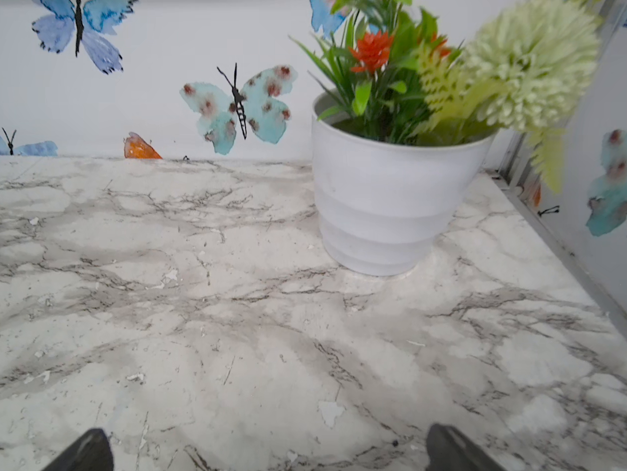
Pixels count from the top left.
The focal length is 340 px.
### Q: distance between pixel (474,279) and pixel (38,29) (mm)? Roughly is fine.
540

### Determine whether pixel (57,173) or pixel (316,161) is closer to the camera.
pixel (316,161)

### Pixel (568,405) is how far from the camera (mm)? Roughly is fine.
228

